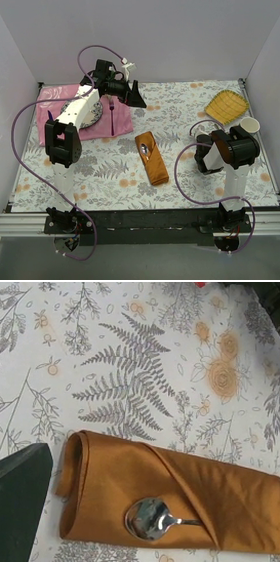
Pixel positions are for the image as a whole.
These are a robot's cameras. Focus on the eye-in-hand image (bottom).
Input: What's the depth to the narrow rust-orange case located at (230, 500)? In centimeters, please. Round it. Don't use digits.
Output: Thirty-nine centimetres.
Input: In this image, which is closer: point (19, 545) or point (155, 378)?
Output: Point (19, 545).
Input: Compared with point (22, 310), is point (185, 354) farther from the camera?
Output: Yes.
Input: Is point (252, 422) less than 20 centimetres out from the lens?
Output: No.
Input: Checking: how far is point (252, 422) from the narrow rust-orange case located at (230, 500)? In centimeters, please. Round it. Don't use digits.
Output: Ten centimetres.
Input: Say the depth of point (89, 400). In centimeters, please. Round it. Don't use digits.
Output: Thirty-five centimetres.
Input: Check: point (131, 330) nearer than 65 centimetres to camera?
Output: Yes.
